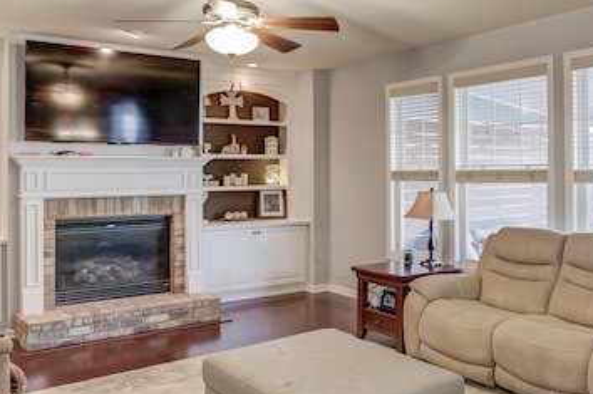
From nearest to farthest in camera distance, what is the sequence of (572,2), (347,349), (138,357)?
1. (347,349)
2. (572,2)
3. (138,357)

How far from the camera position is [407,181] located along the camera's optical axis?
19.5ft

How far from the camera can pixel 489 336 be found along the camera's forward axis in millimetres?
3752

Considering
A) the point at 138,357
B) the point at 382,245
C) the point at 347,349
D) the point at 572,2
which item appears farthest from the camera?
the point at 382,245

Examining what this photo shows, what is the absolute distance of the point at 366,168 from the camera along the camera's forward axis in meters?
6.47

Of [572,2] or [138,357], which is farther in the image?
[138,357]

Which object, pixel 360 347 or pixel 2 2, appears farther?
pixel 2 2

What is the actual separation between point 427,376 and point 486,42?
10.7 feet

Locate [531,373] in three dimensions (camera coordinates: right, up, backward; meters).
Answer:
(1.39, -1.04, -3.47)

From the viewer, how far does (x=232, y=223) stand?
6.74 metres

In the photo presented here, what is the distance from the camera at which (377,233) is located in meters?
6.34

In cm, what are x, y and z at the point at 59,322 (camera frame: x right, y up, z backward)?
(-196, -104, -524)

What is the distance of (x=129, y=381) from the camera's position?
429cm

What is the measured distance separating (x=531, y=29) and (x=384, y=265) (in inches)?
91.4

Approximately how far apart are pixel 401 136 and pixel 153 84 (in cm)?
250

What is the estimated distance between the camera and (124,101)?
5796 mm

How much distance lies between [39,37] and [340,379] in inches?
165

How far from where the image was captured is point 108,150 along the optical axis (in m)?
5.94

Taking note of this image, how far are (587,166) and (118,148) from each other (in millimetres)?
4252

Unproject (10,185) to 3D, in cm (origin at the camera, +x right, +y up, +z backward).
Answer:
(-249, 11, -550)

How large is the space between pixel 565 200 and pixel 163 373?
326cm

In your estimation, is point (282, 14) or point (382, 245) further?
point (382, 245)

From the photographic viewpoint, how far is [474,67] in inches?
203
